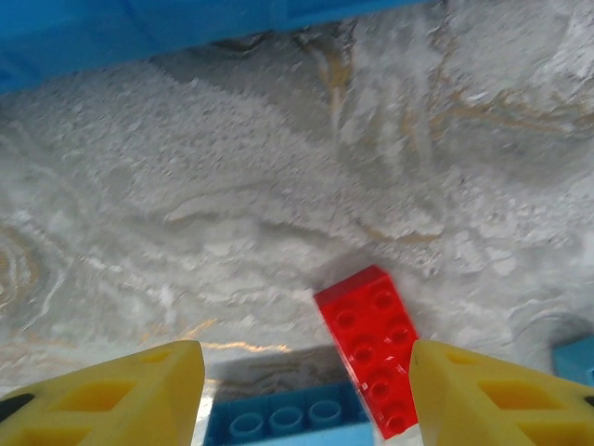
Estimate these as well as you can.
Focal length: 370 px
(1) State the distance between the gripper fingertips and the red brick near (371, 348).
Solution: 0.059 m
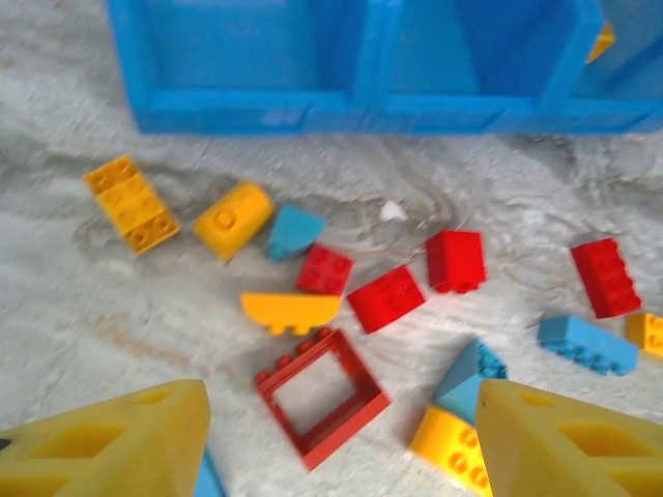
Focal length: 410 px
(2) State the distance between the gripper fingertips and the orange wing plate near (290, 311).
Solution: 0.163 m
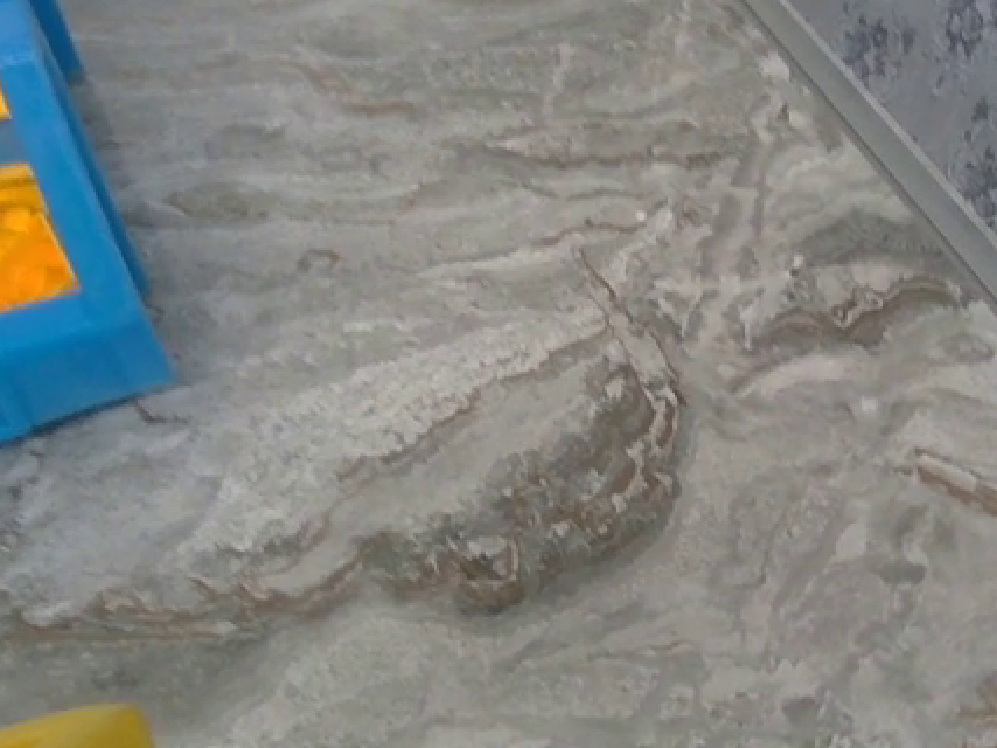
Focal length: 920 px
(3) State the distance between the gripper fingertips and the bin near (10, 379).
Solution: 0.214 m
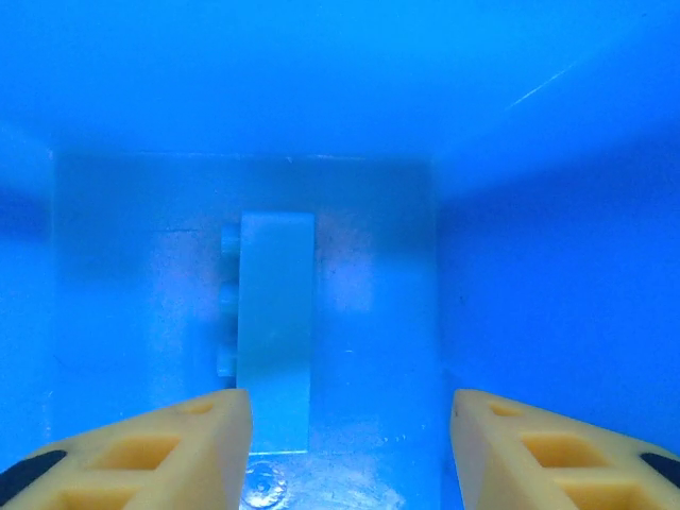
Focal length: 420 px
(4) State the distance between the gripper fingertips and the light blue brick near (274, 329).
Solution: 0.029 m
